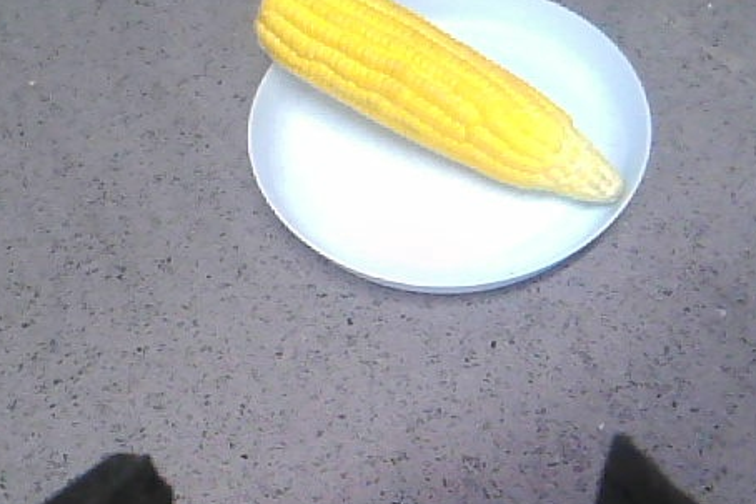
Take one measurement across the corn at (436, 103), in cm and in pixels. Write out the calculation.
Actual size ≈ 4.6 cm
Edge pixels: (414, 142), (469, 49)
Apparent size = √((469 - 414)² + (142 - 49)²) = 108 px
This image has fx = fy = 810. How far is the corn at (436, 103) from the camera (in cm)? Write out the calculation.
Depth = focal length × actual size / apparent size = 810 × 4.6 / 108 = 34.5 cm
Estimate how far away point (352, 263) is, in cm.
34.2
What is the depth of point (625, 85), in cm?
38.5
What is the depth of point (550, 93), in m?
0.40
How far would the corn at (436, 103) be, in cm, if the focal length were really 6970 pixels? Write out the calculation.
Depth = focal length × actual size / apparent size = 6970 × 4.6 / 108 = 296.9 cm
